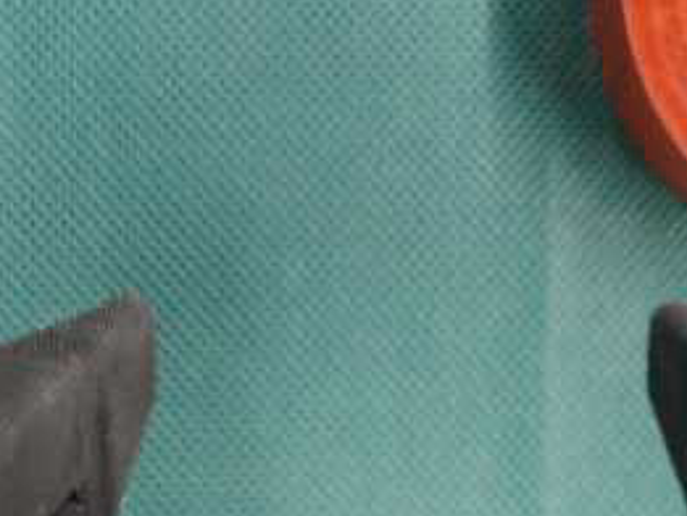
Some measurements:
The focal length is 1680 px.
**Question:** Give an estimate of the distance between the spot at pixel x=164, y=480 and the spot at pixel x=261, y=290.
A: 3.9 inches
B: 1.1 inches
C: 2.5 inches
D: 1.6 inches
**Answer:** B

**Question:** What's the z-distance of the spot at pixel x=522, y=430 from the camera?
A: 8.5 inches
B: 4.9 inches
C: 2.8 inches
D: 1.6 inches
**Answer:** A

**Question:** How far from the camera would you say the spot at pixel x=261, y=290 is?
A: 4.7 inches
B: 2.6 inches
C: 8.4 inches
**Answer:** C

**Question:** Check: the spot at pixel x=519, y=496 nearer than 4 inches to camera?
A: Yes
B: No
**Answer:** B

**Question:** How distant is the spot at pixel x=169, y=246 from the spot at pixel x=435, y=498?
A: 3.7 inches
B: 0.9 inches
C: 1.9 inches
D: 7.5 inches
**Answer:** C

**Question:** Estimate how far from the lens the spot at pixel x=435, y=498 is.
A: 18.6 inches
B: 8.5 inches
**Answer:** B

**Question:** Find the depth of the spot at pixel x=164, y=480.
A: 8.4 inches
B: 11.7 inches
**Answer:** A

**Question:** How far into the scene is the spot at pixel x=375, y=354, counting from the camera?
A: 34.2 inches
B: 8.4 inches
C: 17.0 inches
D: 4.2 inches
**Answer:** B

